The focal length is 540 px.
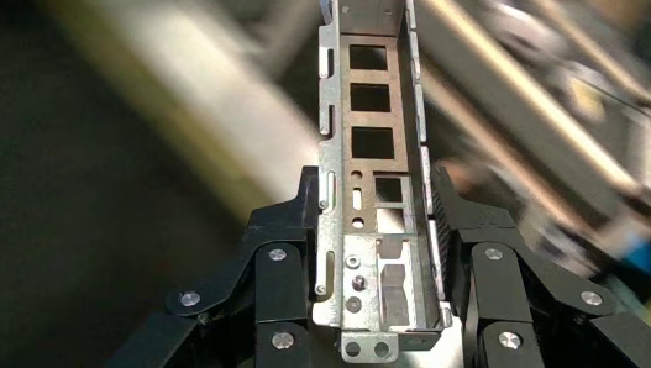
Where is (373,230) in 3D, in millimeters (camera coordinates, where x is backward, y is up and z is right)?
(-161, -14, 15)

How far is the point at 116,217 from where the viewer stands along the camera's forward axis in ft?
1.150

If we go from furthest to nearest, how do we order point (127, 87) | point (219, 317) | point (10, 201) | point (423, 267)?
point (127, 87) > point (10, 201) > point (423, 267) > point (219, 317)

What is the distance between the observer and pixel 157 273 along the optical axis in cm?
34.7

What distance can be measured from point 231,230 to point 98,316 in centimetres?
11.9

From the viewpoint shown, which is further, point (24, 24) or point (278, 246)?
point (24, 24)

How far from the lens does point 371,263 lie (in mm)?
154

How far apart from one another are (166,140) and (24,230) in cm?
12.7

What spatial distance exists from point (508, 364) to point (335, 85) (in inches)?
4.63

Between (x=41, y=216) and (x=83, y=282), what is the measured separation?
0.154 feet

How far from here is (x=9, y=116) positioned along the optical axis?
1.125 feet

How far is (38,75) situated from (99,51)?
0.057 meters

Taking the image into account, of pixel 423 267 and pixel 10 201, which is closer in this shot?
pixel 423 267

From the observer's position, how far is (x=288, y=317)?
0.105 meters

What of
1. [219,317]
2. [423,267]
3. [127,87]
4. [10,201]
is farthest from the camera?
[127,87]

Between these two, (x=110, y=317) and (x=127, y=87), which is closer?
(x=110, y=317)

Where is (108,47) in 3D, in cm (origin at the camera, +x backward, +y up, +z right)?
(-42.3, 10.6, -16.9)

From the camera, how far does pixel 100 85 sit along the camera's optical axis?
0.399 metres

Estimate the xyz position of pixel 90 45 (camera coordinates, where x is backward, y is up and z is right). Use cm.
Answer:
(-41.4, 10.6, -17.8)

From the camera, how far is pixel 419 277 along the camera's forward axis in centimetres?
15.3

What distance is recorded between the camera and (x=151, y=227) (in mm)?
363

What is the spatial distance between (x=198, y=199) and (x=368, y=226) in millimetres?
262

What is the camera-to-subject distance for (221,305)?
0.112m
